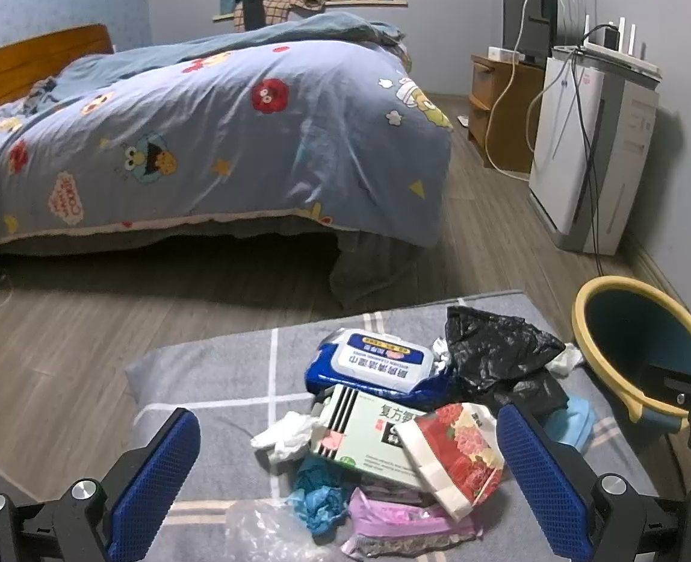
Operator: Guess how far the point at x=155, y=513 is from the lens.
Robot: 7.2 centimetres
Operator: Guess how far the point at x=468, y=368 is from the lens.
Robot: 33.0 centimetres
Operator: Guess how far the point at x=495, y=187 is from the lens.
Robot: 137.0 centimetres
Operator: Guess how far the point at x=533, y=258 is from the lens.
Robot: 97.1 centimetres
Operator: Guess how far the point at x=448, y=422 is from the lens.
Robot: 28.8 centimetres
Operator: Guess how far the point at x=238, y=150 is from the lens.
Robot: 69.4 centimetres
